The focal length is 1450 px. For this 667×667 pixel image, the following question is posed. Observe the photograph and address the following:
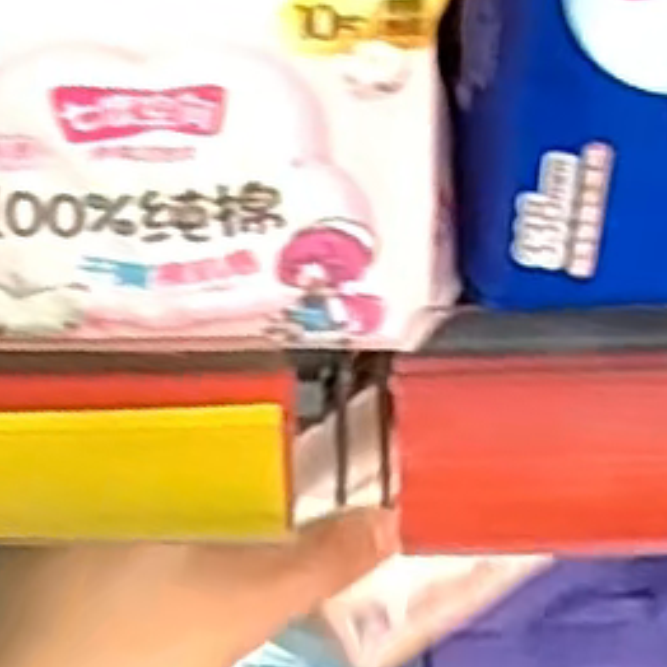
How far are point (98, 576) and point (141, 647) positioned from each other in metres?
0.021

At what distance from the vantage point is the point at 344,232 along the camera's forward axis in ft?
0.809

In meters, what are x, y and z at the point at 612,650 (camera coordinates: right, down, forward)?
(0.100, 0.115, 0.538)

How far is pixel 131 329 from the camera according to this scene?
261 mm

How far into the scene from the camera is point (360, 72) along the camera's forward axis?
0.224 m

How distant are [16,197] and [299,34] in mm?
55

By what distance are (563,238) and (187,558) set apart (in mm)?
155

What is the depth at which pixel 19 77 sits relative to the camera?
0.222 m

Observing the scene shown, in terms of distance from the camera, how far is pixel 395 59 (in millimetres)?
223

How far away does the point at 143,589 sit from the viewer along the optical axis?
36.1 cm

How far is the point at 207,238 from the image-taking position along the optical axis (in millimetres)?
245

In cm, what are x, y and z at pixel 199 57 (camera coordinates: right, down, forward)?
(-2.0, -4.2, 22.0)

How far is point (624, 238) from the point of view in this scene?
253 millimetres

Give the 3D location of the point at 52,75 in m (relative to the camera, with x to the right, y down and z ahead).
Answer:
(-0.043, -0.040, 0.221)

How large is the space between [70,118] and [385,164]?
0.052m

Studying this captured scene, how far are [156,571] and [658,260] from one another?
0.163 m

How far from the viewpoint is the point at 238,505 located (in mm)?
287
